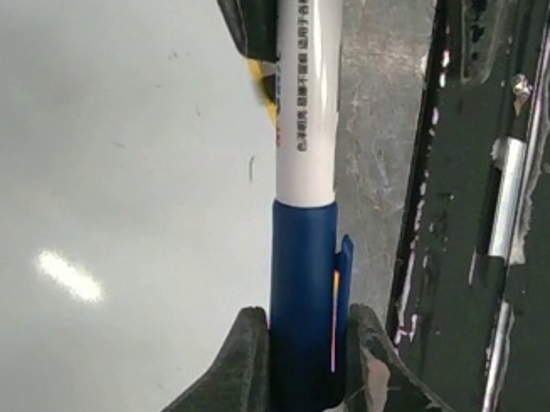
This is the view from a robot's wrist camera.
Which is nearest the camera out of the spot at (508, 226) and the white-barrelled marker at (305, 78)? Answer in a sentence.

Of the spot at (508, 226) and the white-barrelled marker at (305, 78), nearest the camera position is the white-barrelled marker at (305, 78).

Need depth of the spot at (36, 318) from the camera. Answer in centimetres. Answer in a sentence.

The camera sees the spot at (36, 318) at a depth of 25.2 cm.

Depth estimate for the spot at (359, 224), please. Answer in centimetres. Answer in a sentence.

From the look of it, the spot at (359, 224) is 40.6 cm from the camera.

